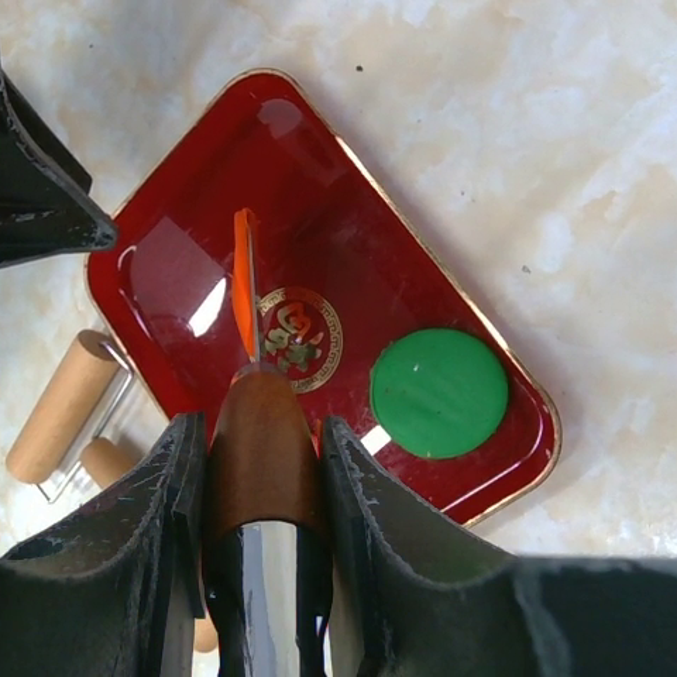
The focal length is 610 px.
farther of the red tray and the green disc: red tray
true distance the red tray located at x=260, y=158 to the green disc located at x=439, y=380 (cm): 15
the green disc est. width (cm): 6
